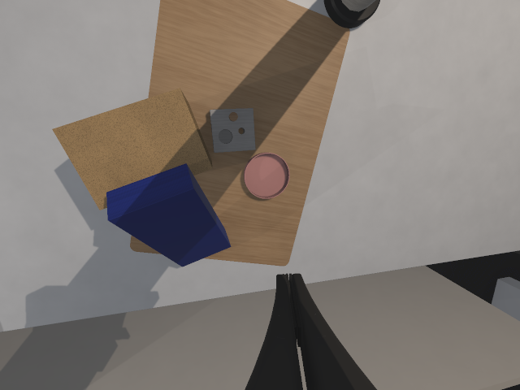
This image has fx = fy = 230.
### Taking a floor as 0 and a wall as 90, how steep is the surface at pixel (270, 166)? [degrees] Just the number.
0

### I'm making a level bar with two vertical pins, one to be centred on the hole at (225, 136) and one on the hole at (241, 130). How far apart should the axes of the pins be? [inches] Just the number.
1

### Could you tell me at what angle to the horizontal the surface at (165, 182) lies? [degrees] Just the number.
47

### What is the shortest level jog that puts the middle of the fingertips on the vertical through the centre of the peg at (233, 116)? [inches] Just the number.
4

